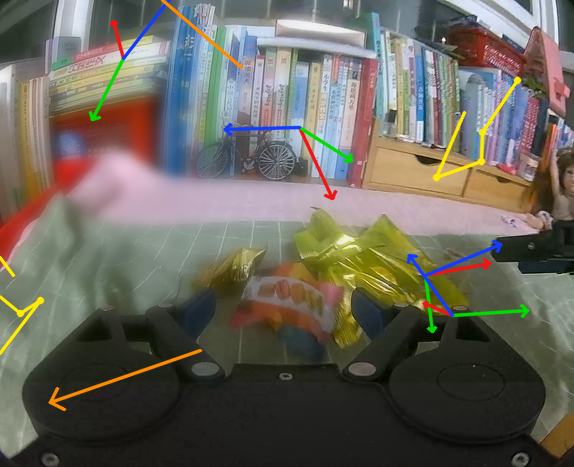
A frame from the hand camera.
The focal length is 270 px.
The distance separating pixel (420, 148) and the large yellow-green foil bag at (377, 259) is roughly 0.365 metres.
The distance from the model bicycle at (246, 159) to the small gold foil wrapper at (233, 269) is 0.287 metres.
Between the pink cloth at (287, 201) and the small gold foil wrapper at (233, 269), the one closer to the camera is the small gold foil wrapper.
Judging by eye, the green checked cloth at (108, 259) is 0.209 metres from the camera.
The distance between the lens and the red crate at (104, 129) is 0.354 metres.
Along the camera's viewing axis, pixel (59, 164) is 0.349 metres out.
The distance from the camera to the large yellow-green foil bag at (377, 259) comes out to 0.191 metres.
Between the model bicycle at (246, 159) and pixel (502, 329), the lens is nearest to pixel (502, 329).
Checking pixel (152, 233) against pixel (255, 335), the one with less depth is pixel (255, 335).
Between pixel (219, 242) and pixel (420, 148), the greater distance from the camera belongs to pixel (420, 148).
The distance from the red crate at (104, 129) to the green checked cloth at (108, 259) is 0.277 metres.
